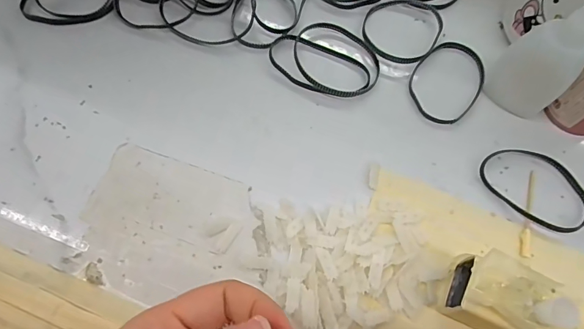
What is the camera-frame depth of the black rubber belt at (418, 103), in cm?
29.3
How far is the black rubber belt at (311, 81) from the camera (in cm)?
29.2
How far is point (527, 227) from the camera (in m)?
0.26
